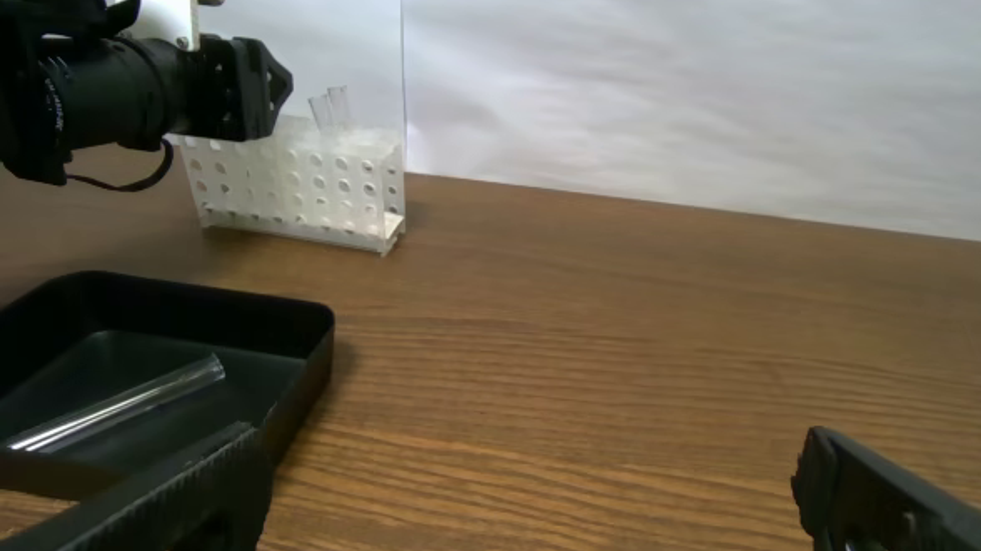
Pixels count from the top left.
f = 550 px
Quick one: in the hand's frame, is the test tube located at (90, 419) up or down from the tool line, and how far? 136 millimetres down
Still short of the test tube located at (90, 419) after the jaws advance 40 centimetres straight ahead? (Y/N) N
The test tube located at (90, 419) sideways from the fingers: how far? 252 millimetres left
